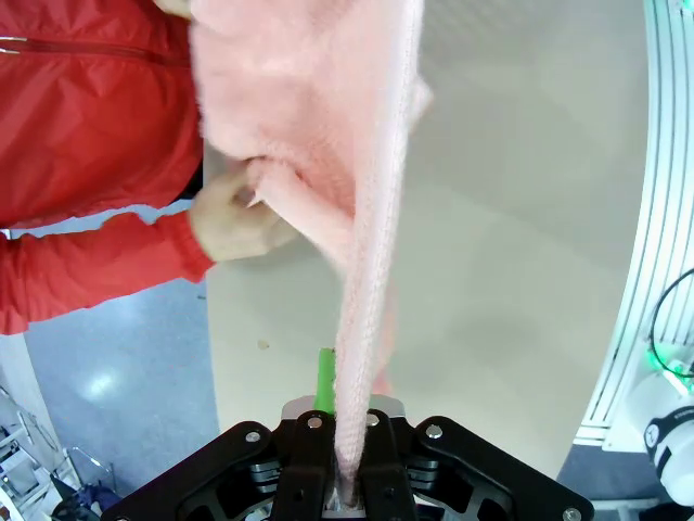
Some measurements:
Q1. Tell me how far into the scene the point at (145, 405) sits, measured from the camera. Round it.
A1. About 207 cm.

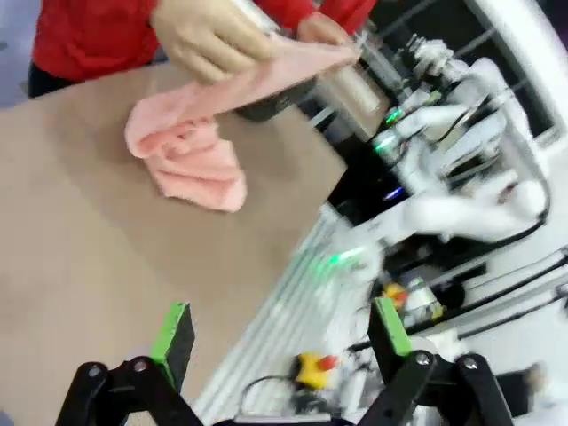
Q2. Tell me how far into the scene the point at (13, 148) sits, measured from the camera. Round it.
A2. About 40 cm.

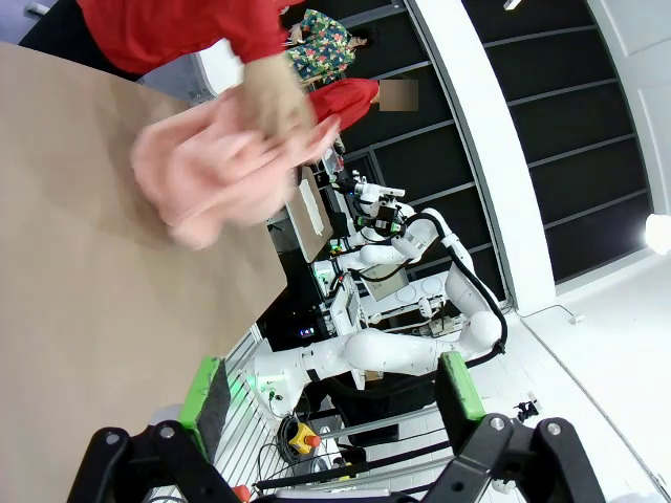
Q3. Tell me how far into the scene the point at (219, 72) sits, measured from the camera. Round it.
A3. About 122 cm.

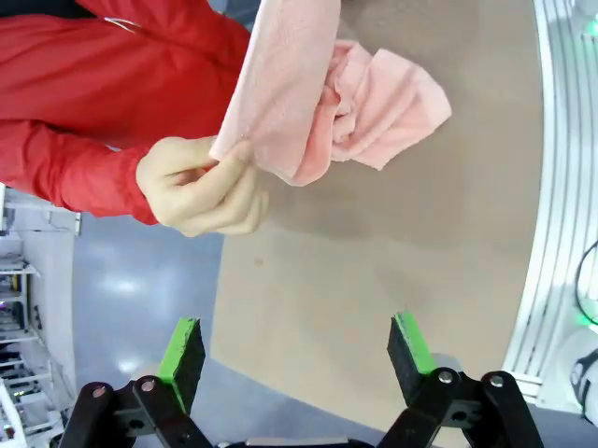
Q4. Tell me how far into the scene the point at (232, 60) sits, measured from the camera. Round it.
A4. About 67 cm.

